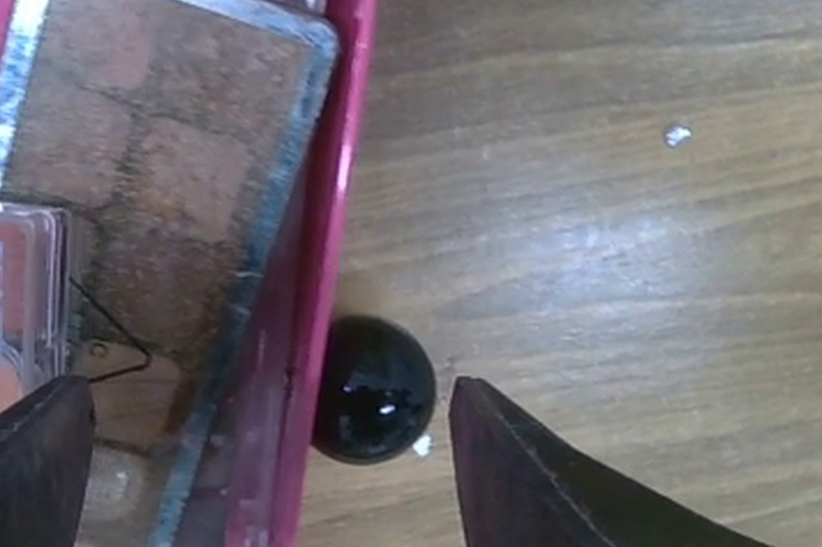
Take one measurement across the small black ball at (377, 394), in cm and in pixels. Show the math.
Real size ≈ 2.8 cm
Edge pixels: (366, 463), (389, 324)
Apparent size = sqrt((389 - 366)^2 + (463 - 324)^2) = 141 px
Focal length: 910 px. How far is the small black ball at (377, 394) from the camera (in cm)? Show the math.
Distance from the camera = focal length * real size / apparent size = 910 * 2.8 / 141 = 18.1 cm
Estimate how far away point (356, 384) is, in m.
0.17
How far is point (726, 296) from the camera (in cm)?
20.9
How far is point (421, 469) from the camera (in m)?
0.22
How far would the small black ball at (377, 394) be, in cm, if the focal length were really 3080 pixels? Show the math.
Distance from the camera = focal length * real size / apparent size = 3080 * 2.8 / 141 = 61.2 cm
